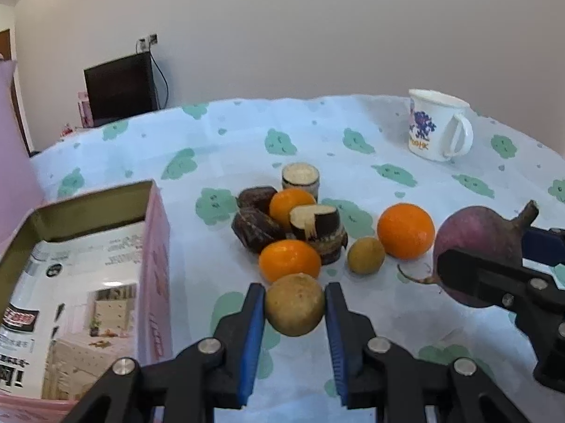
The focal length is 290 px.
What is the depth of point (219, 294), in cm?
18.7
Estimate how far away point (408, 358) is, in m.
0.070
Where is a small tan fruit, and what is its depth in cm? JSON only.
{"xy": [293, 305], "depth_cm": 10.3}
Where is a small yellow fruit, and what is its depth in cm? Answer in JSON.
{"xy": [366, 255], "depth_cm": 19.5}
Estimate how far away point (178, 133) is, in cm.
38.0
